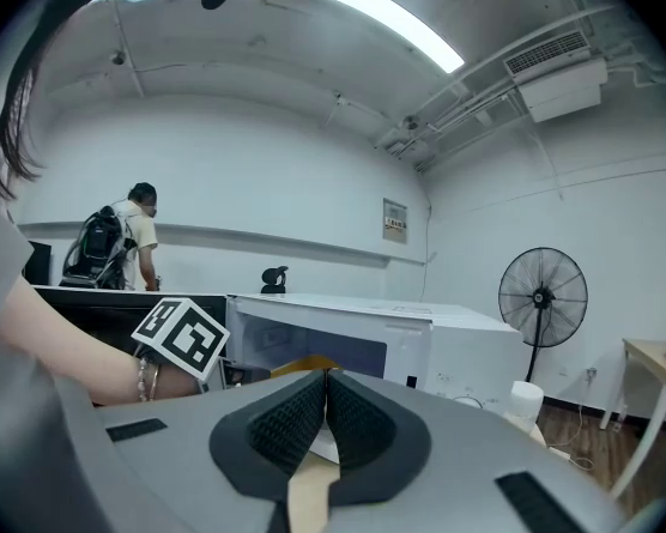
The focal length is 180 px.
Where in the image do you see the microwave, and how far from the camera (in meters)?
(423, 340), 0.161 meters

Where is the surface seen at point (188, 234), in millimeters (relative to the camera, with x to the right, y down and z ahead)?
(-1324, -311, 1386)

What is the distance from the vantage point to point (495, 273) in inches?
67.07

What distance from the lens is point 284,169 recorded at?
1710mm

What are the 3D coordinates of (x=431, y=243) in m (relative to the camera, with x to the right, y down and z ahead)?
(1.521, -0.359, 2.589)

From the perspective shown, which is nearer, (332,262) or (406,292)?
(332,262)

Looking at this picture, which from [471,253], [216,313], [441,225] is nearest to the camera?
[216,313]

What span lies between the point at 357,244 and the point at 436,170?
1.96 m

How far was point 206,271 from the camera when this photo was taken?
146.4cm

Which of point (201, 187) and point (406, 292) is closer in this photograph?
point (201, 187)

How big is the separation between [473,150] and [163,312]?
10.641 feet

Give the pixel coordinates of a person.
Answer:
(132, 236)

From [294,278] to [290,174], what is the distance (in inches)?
42.82

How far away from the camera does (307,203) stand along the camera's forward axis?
1810 mm

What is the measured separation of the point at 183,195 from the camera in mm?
1283

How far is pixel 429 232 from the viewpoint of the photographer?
2644mm

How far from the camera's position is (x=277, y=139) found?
65.97 inches

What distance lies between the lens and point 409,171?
2.56 meters

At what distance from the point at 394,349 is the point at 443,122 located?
2807mm
